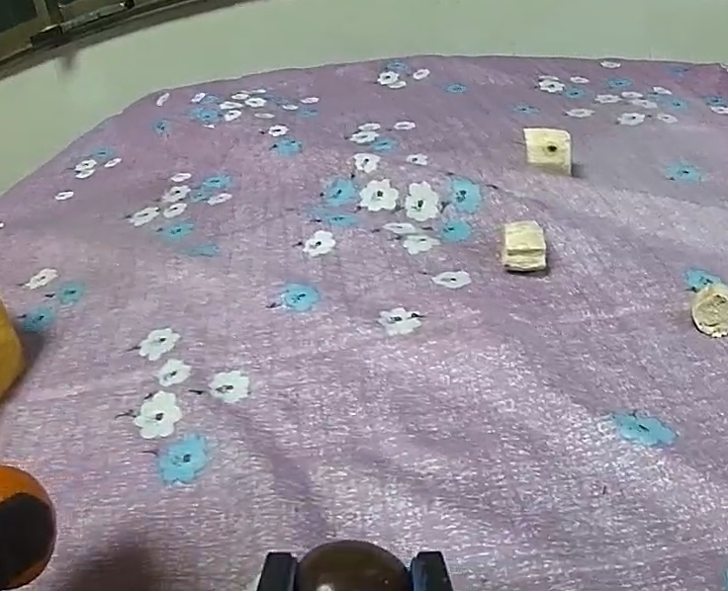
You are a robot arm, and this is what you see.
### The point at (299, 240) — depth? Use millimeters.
325mm

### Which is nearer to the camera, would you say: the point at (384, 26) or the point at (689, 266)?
The point at (689, 266)

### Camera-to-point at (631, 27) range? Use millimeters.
1053mm

